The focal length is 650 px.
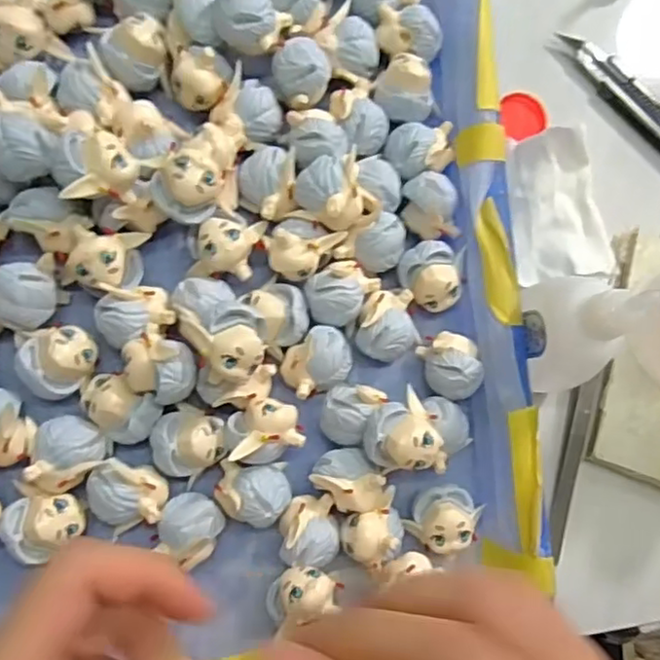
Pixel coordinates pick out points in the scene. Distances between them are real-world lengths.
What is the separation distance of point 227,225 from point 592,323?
0.454ft

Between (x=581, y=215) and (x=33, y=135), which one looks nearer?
(x=33, y=135)

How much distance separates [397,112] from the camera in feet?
0.929

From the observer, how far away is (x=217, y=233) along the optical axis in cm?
25.2

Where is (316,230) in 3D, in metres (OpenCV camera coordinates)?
(-0.004, -0.037, 0.259)

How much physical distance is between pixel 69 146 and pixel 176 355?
0.261ft

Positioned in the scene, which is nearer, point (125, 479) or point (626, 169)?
point (125, 479)

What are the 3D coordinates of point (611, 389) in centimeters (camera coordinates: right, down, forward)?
(12.6, 2.8, 27.8)

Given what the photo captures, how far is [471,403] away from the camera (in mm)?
272

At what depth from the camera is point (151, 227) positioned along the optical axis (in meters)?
0.263

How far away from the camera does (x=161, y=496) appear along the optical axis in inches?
9.60

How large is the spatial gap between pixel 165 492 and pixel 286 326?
7.8cm

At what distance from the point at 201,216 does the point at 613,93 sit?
20.3 centimetres

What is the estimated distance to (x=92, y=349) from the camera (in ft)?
0.827

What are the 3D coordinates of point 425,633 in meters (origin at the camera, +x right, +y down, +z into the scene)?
(0.023, 0.071, 0.143)

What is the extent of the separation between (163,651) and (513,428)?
148 mm

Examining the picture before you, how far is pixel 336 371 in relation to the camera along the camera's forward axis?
25.6 cm

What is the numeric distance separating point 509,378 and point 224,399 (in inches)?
4.39

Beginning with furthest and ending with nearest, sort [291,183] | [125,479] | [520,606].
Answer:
[291,183] > [125,479] > [520,606]

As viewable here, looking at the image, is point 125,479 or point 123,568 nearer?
point 123,568

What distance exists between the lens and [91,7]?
11.14 inches

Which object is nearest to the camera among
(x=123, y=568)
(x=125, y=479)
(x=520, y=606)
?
(x=520, y=606)

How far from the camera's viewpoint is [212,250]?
25.2cm
